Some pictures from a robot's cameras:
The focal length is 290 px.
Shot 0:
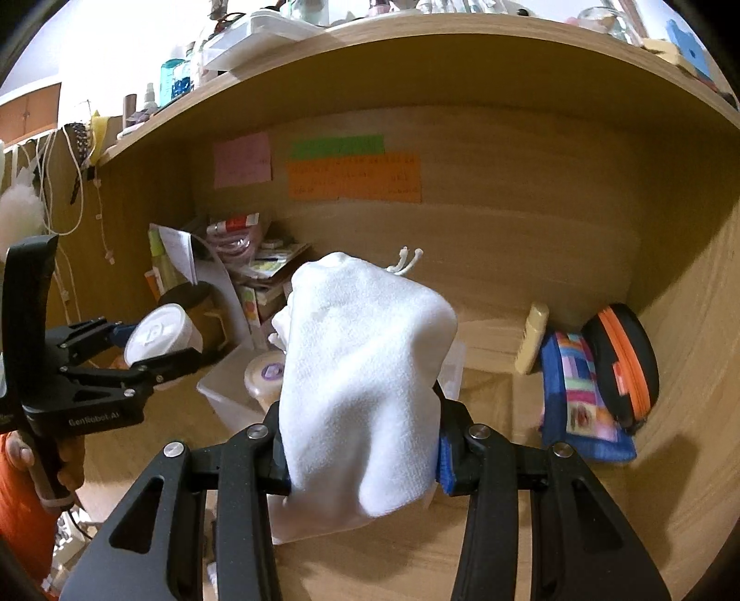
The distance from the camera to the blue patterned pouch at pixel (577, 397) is 22.3cm.
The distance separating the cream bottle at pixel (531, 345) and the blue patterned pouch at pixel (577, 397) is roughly 10.7cm.
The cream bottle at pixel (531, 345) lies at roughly 32.1cm from the camera.
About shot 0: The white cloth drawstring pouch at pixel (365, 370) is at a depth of 8.5cm.
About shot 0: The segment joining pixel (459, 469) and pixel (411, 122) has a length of 36.0cm.
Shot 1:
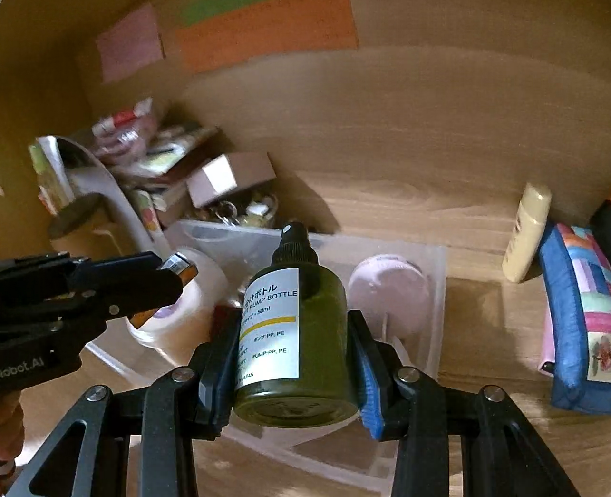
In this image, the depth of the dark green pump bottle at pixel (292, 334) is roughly 8.4cm.
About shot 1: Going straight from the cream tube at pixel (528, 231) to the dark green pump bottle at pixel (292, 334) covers 24.1cm.
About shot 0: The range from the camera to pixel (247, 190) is 43.6cm.
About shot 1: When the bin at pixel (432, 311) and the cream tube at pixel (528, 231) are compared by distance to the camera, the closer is the bin.
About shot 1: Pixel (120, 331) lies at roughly 22.5cm from the camera.
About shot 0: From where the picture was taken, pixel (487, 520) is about 4.5cm away.
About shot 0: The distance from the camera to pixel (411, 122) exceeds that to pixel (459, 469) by 23.0cm.
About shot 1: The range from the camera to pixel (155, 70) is 29.6cm.
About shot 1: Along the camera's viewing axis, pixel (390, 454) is 15.3cm out.
